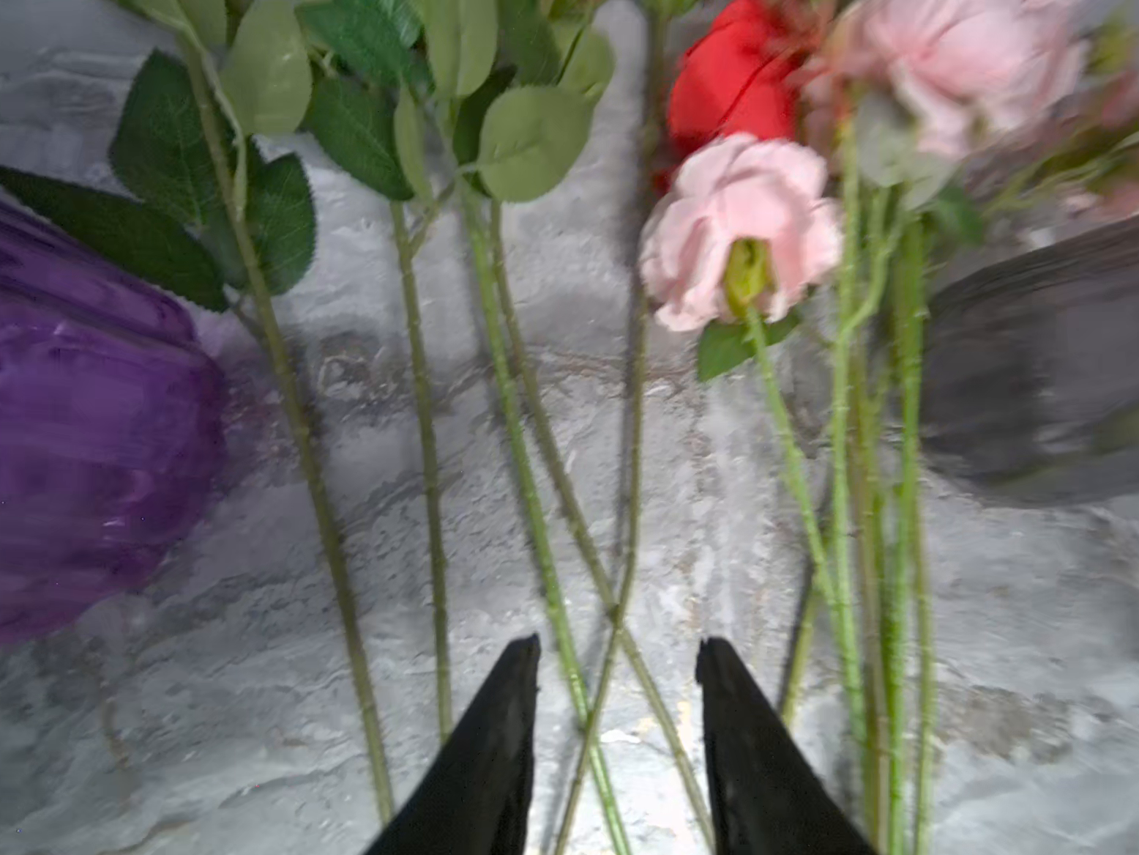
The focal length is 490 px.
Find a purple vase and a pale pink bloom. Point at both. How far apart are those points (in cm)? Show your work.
Purple vase: pixel (75, 379), depth ~ 10.9 cm
Pale pink bloom: pixel (748, 187), depth ~ 16.9 cm
Gap across the image ~ 17.7 cm
Depth gap = 16.9 - 10.9 = 6.0 cm
Distance = sqrt(gap across the image**2 + depth gap**2) = sqrt(17.7**2 + 6.0**2) = 18.7 cm
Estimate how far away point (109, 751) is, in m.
0.145
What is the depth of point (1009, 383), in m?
0.188
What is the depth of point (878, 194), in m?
0.181
